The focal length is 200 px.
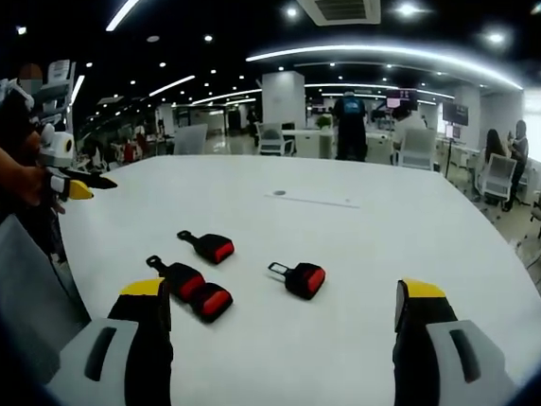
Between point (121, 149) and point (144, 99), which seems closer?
point (121, 149)

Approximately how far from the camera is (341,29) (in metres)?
2.528

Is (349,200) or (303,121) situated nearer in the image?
(349,200)

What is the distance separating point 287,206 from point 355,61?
5231mm

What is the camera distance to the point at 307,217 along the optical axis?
492 millimetres

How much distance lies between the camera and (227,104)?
5546 mm

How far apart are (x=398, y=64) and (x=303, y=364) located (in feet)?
18.399

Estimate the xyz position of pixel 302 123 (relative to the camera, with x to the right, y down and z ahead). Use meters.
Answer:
(0.828, -2.086, 4.916)

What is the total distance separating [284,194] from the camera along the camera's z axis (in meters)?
0.646

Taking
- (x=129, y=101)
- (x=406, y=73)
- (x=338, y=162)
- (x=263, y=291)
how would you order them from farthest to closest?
(x=129, y=101), (x=406, y=73), (x=338, y=162), (x=263, y=291)

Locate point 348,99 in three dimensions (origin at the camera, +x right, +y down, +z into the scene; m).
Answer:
(1.219, -1.609, 2.660)

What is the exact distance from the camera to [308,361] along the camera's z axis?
16.9cm

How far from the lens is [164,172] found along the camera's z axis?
3.656 ft

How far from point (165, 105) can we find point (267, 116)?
11.498 ft

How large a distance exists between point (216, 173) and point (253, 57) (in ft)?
14.917

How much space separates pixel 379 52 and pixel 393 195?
4.649 m

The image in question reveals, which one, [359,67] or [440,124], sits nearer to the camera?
[440,124]

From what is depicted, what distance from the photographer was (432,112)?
126.19 inches

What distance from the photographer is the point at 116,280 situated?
0.913 feet

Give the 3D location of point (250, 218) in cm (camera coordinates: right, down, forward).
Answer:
(-5.2, 3.9, 50.7)

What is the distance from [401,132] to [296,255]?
262.1 cm

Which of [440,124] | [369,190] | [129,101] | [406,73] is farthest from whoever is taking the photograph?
[129,101]

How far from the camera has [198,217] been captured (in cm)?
52.7
